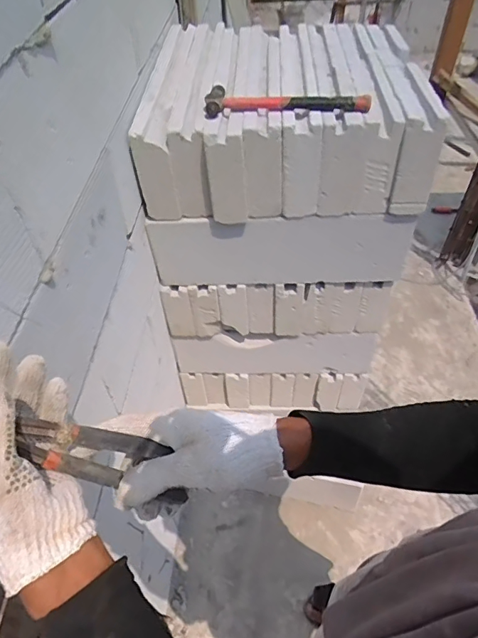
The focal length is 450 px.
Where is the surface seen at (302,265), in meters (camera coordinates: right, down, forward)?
(0.151, -0.126, 1.069)

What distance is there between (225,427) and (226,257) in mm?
727

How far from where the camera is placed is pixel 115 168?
2.622ft

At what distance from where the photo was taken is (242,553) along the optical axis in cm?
144.1

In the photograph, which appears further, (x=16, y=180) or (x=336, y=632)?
(x=16, y=180)

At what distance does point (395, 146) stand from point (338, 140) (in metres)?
0.104

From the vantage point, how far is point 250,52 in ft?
3.320

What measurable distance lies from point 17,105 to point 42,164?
0.072 meters

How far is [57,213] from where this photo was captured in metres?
0.589

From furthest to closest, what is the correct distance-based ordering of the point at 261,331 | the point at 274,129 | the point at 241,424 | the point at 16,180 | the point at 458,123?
1. the point at 458,123
2. the point at 261,331
3. the point at 274,129
4. the point at 16,180
5. the point at 241,424

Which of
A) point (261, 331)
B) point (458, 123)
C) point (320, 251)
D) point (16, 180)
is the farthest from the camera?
point (458, 123)

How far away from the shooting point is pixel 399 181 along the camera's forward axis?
884 mm

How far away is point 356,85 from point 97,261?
2.030 feet

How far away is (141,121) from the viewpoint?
2.887ft

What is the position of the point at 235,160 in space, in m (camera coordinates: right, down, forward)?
(-0.007, -0.301, 0.861)

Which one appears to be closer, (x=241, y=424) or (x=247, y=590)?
(x=241, y=424)

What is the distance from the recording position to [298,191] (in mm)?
911

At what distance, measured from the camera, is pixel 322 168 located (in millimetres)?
866

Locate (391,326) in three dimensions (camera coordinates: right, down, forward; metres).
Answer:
(0.672, 0.032, 1.986)

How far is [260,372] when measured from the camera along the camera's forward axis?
4.618ft

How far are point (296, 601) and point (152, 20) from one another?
1558 millimetres

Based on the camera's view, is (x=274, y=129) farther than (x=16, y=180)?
Yes

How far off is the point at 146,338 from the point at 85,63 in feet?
1.817
